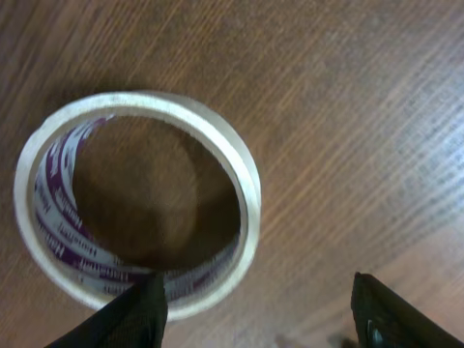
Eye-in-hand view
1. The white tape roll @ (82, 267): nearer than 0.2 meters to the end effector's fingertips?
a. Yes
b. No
a. Yes
